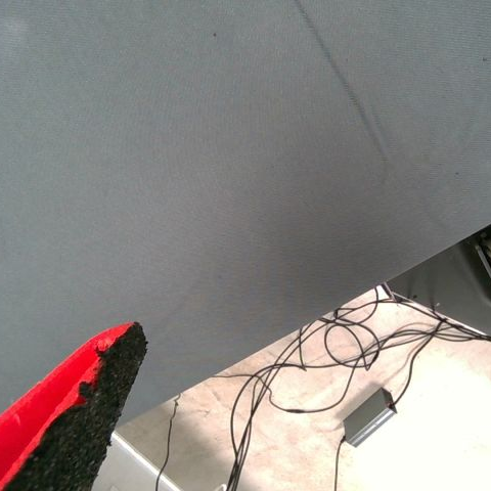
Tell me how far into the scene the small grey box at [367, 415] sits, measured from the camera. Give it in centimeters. 141.1
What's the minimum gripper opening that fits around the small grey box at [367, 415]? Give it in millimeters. 100
